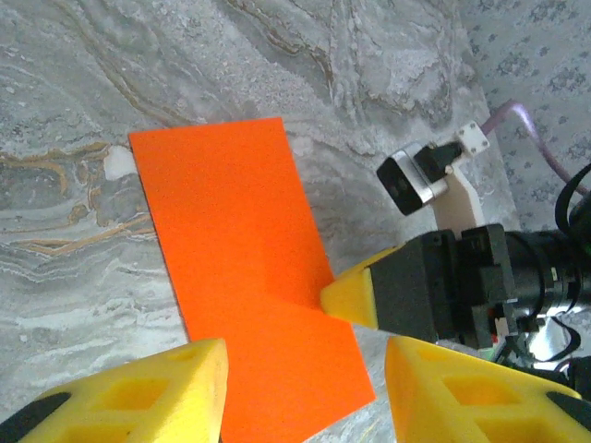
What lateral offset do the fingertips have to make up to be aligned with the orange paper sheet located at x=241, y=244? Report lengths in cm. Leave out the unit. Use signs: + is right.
-3.9
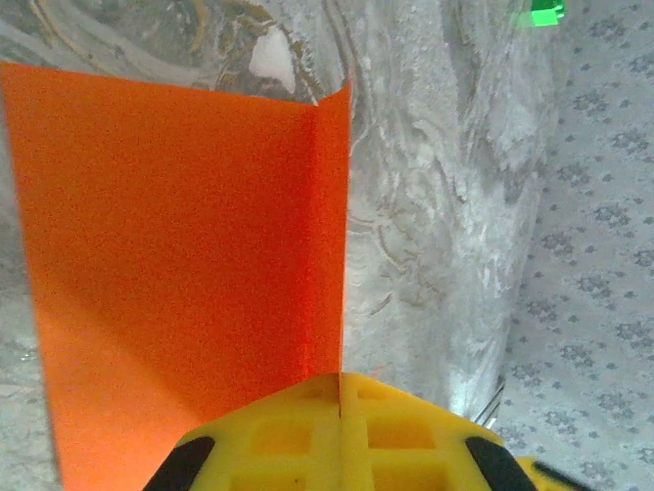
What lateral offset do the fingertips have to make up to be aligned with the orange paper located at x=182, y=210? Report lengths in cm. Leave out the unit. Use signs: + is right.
-4.2
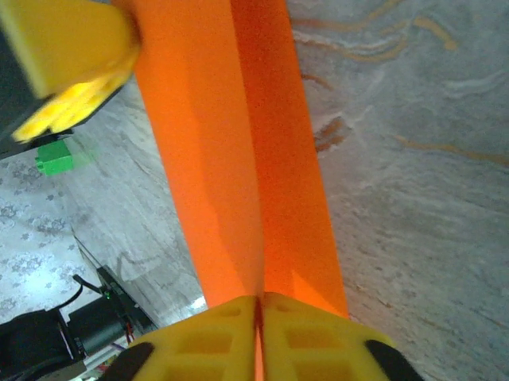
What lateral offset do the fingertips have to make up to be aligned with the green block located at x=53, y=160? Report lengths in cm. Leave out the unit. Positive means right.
-22.2
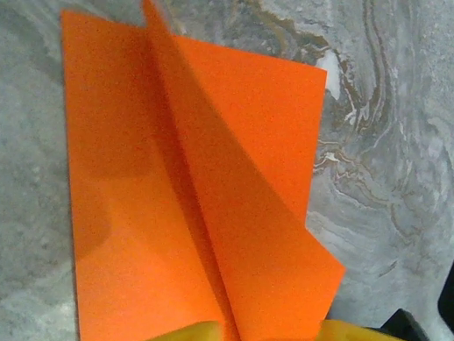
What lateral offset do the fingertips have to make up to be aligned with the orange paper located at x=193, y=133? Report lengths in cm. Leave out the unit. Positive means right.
-2.2
